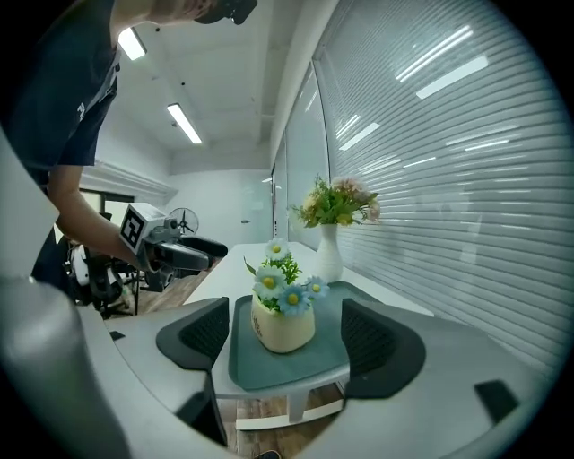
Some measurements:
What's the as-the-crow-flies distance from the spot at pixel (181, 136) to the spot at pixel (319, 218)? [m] approx 3.700 meters
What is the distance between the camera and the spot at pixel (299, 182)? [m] It's roughly 1.252 meters from the lens.
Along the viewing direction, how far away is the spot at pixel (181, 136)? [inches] I'd estimate 86.8 inches.
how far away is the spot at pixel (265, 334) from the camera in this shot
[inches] I'd say 7.2 inches.
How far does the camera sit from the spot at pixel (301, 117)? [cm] 102.6 centimeters.
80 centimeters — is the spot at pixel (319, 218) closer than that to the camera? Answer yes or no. Yes.
